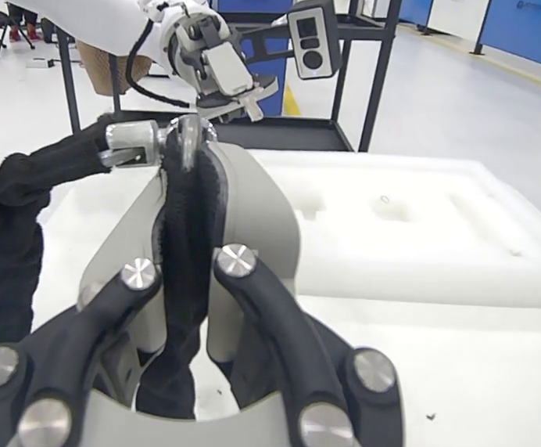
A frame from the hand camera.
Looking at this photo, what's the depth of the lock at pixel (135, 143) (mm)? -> 126 millimetres, roughly.
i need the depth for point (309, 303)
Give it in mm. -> That's 354 millimetres.
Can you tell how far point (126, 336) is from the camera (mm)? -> I'd estimate 77 millimetres.
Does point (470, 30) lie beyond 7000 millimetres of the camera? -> no
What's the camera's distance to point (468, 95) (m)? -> Roughly 3.159 metres.
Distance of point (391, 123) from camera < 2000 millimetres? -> no
